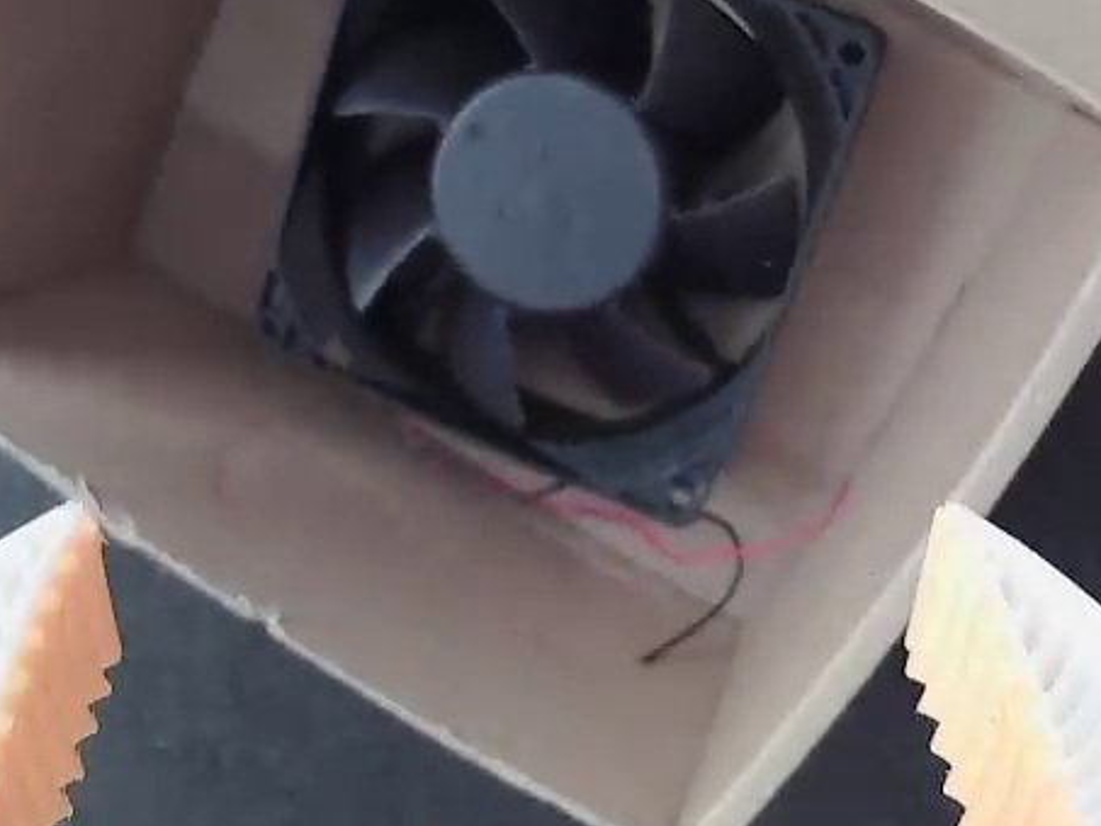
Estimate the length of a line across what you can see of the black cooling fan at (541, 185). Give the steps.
True size ~ 8.9 cm
Edges: (319, 100), (791, 281)
Apparent size = sqrt((791 - 319)**2 + (281 - 100)**2) = 506 px
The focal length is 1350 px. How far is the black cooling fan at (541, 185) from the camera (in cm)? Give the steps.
Distance from the camera = focal length * true size / apparent size = 1350 * 8.9 / 506 = 23.7 cm
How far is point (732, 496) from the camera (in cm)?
26.4
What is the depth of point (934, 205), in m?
0.238
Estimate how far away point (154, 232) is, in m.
0.286
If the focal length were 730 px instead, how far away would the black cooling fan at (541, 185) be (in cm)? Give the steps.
Distance from the camera = focal length * true size / apparent size = 730 * 8.9 / 506 = 12.8 cm
